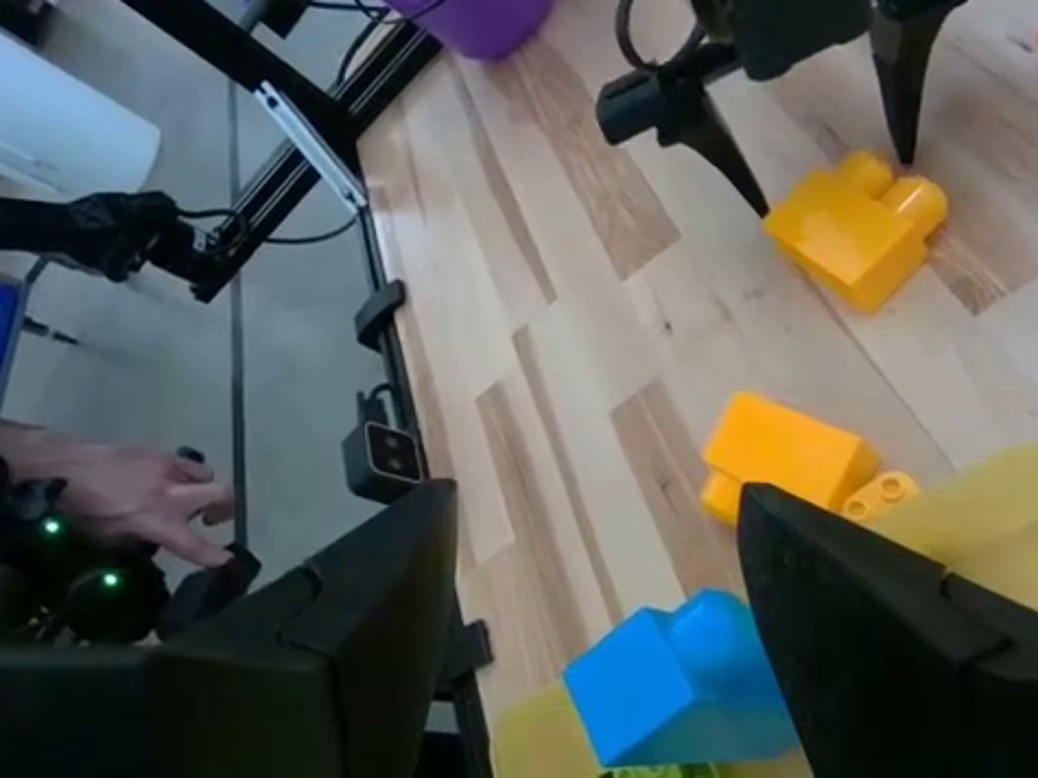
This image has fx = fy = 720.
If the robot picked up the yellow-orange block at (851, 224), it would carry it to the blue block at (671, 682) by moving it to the left in the frame.
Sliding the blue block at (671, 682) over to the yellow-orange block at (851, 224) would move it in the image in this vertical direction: up.
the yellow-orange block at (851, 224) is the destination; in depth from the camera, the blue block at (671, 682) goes farther
